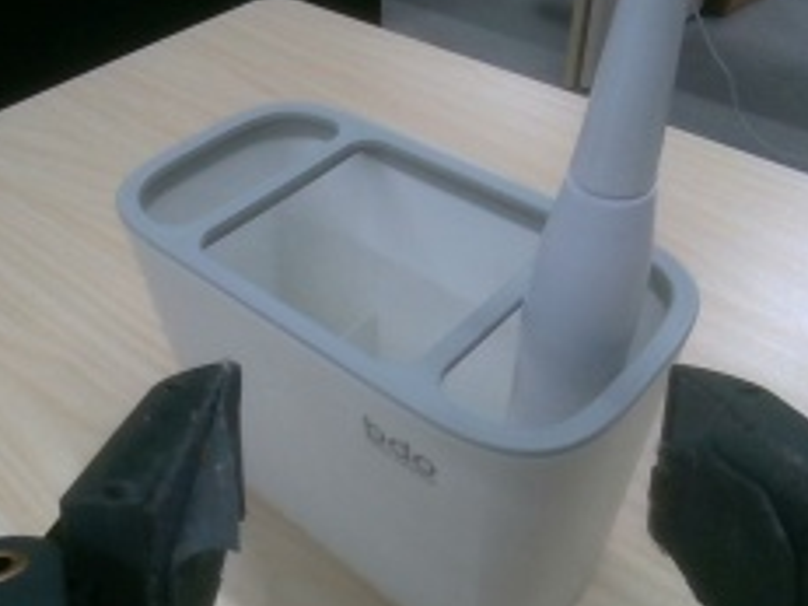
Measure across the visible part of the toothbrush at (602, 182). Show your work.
Physical size ≈ 1.5 cm
Edge pixels: (569, 174), (653, 196)
Apparent size = √((653 - 569)² + (196 - 174)²) = 87 px
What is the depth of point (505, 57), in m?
1.87
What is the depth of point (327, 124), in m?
0.23
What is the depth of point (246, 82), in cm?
48.6
